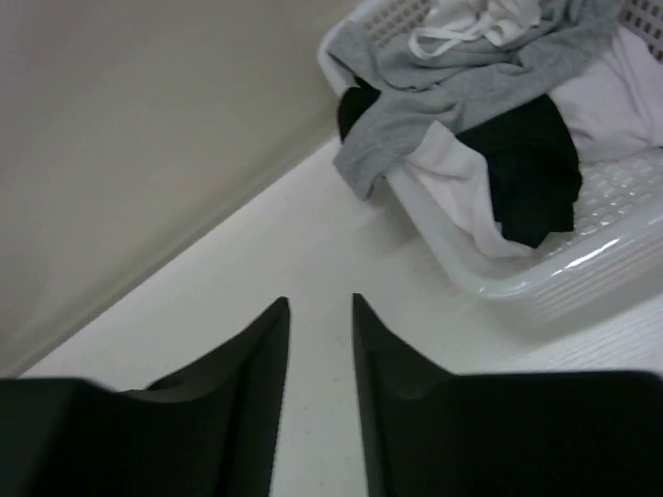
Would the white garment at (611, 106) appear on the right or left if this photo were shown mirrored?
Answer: left
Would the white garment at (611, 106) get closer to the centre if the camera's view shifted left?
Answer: no
